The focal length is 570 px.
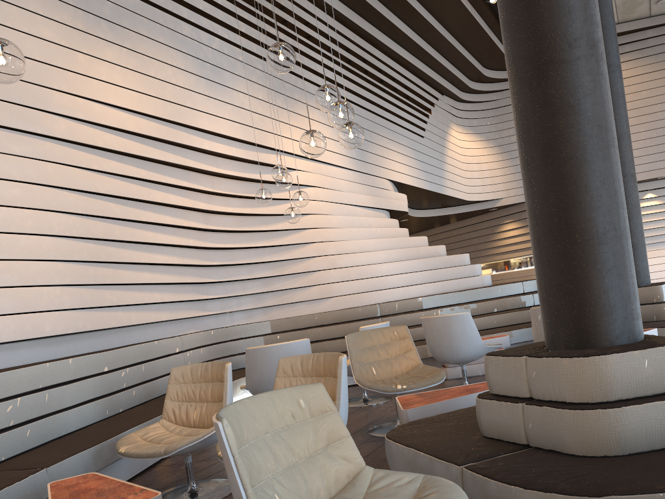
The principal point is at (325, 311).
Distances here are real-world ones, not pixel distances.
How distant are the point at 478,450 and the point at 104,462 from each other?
96.0 inches

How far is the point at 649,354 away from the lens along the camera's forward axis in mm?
2046

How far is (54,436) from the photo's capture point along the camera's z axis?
3.89 metres

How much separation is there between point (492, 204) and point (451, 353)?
9639 millimetres

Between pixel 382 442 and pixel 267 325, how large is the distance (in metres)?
3.40

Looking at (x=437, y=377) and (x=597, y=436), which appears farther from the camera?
(x=437, y=377)

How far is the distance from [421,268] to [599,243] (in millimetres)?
5897

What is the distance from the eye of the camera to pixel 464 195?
522 inches

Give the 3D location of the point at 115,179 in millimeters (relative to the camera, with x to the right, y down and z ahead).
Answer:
(-1750, -1104, 4774)

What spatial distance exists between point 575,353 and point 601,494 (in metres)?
0.60

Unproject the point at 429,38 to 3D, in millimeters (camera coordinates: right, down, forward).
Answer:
(1932, -5079, 10664)

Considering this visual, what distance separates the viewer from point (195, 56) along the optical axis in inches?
222

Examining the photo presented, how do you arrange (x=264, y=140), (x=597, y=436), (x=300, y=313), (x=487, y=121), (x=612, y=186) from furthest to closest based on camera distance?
(x=487, y=121), (x=300, y=313), (x=264, y=140), (x=612, y=186), (x=597, y=436)

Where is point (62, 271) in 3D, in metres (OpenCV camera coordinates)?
(-1.93, -0.29, 4.20)

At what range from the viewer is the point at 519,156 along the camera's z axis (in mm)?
2416

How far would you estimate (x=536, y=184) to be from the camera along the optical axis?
2.32m

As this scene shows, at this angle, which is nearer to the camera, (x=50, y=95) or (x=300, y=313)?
(x=50, y=95)

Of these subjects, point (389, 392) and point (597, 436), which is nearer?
point (597, 436)

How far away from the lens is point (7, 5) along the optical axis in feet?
13.0

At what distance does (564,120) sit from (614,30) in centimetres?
487

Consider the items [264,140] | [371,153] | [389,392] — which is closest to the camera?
[389,392]

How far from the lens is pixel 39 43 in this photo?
4.16m

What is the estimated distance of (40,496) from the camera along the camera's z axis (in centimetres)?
305
